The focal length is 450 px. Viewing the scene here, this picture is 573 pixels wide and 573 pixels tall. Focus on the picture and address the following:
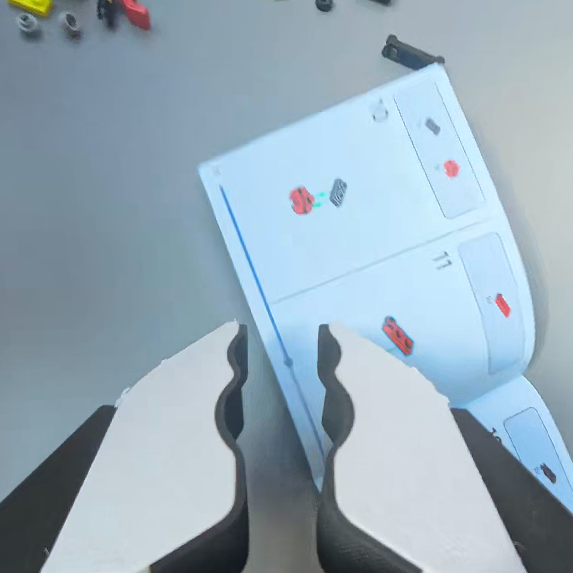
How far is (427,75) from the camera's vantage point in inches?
7.68

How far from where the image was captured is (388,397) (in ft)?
0.309

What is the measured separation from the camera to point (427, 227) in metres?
0.180

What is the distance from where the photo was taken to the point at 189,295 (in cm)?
18.2

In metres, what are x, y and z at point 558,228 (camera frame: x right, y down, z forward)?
(0.128, -0.023, 0.221)

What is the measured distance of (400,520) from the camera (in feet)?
0.213

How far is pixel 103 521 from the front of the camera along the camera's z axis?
0.210 feet

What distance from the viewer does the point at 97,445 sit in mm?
79

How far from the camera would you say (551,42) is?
0.258 metres

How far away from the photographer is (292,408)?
0.538ft
